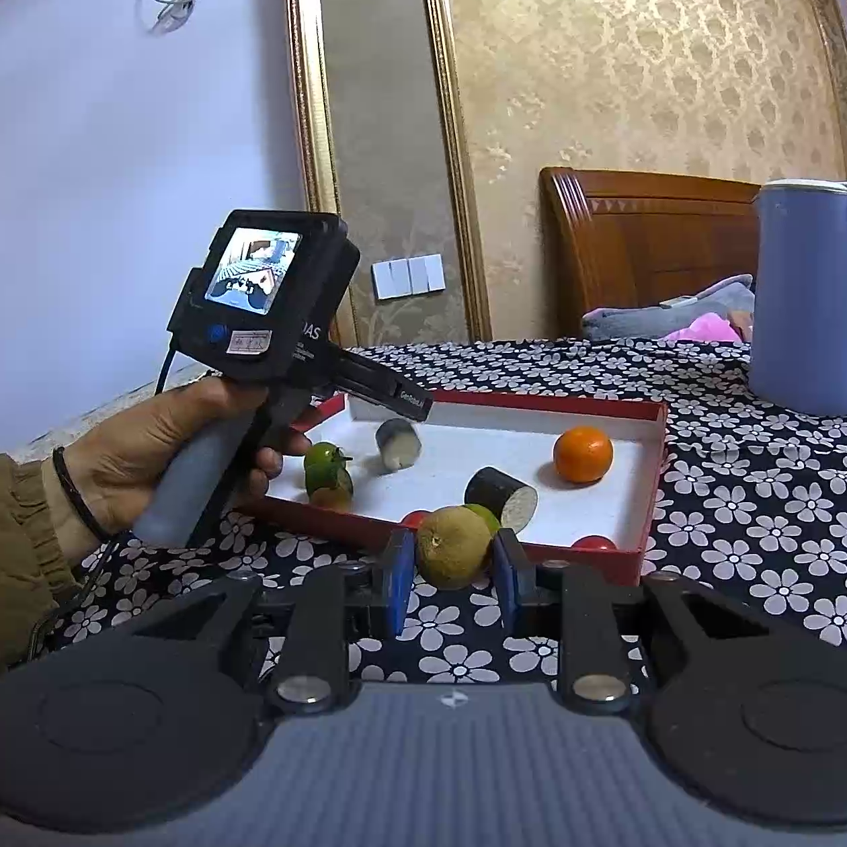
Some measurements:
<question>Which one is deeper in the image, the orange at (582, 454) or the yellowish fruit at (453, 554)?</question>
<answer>The orange is the farther one.</answer>
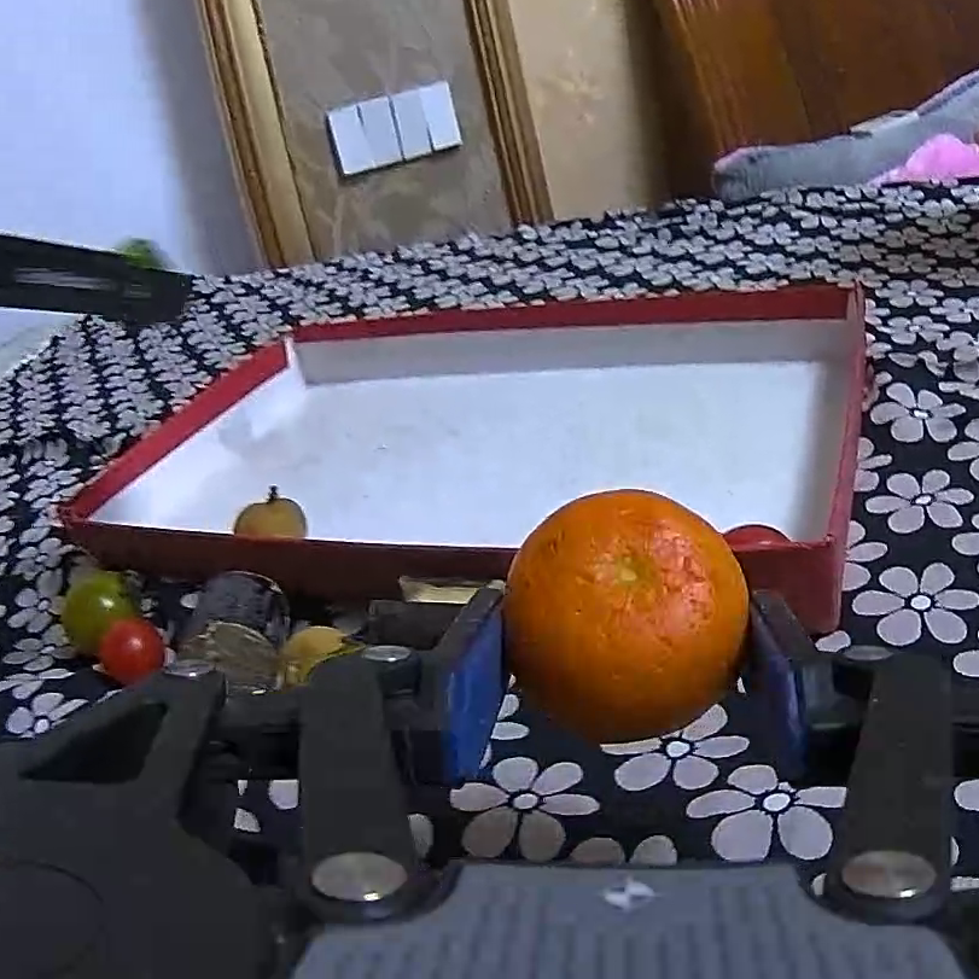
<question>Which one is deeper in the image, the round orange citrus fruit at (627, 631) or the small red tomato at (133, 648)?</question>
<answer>The small red tomato is the farther one.</answer>
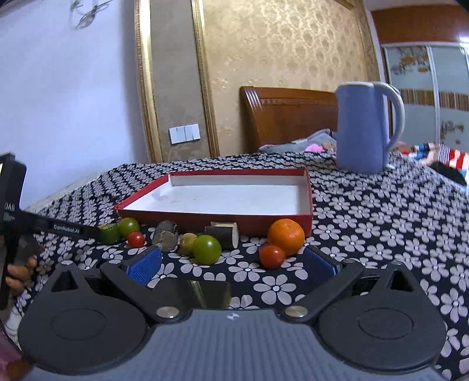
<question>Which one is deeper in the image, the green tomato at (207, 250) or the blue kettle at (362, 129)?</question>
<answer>The blue kettle is the farther one.</answer>
